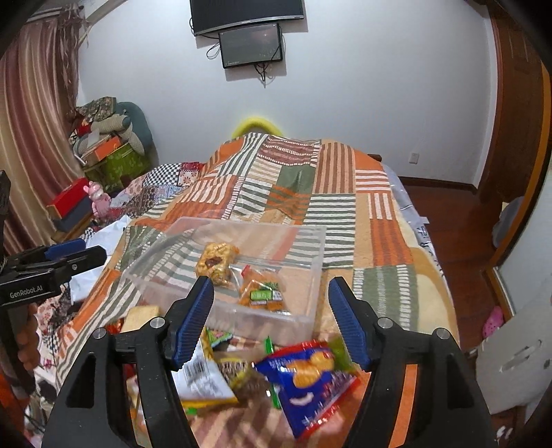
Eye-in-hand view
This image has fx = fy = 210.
which one closer to camera, point (377, 74) or point (143, 355)?
Point (143, 355)
Checking: how far is point (297, 269) from my camera right now? No need to be exact.
13 in
how far between point (245, 180) and point (159, 126)
No need to be exact.
55 in
Depth reading at point (159, 126)? No need to be exact.
57 in
